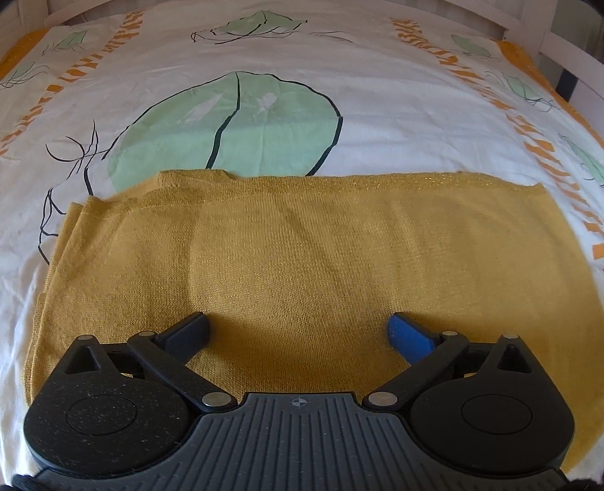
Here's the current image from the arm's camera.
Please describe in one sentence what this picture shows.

A mustard-yellow piece of fabric lies on a white bed cover printed with green and orange designs, with a black two-fingered gripper in the foreground.

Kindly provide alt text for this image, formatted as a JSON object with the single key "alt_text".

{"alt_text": "Mustard-yellow fabric lying on a patterned white bed cover, seen from behind a black robotic gripper"}

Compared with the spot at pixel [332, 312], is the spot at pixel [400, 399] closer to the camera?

yes

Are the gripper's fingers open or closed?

Open

